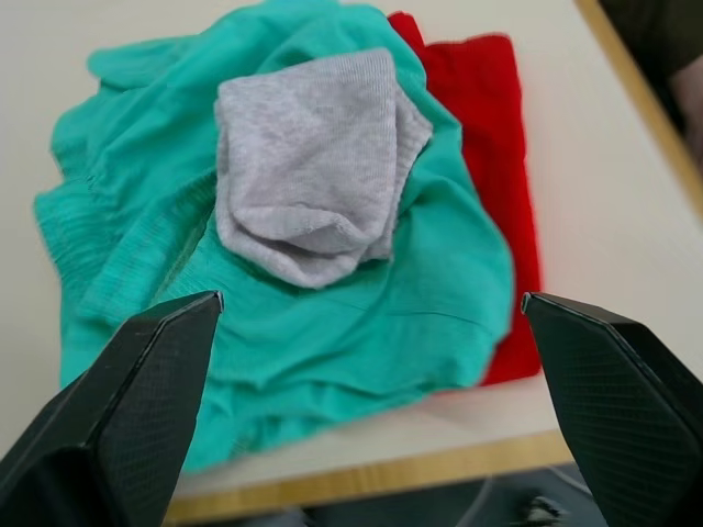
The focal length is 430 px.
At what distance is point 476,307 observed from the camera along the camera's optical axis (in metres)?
0.176

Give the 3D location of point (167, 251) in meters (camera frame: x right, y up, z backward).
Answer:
(-0.092, 0.004, -0.214)

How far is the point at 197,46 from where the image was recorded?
0.797 feet

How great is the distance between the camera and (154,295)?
0.682 ft

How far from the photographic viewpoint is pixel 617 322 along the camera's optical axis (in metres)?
0.075

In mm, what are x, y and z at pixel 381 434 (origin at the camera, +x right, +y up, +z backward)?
(14, -81, -200)

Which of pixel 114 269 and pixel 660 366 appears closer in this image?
pixel 660 366

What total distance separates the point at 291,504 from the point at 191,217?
147mm

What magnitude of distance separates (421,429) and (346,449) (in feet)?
0.119

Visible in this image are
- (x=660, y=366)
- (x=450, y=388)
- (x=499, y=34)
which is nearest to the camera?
(x=660, y=366)

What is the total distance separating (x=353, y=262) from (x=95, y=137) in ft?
0.595

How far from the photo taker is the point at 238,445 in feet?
0.618

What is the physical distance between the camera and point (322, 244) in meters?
0.192

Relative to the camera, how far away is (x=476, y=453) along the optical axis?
0.616ft

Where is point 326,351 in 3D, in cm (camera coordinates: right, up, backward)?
(-1.1, -4.0, -18.9)

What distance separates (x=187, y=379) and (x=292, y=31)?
21.7 cm

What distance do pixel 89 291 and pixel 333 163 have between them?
132mm

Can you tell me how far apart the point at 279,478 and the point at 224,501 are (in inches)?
1.12

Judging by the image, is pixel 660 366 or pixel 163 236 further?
pixel 163 236

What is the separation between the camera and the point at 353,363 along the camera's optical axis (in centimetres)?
18.9

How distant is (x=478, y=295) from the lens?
0.178 m

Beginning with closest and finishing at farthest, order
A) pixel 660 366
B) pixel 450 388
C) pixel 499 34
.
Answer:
pixel 660 366
pixel 450 388
pixel 499 34

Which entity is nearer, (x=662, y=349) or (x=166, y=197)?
(x=662, y=349)
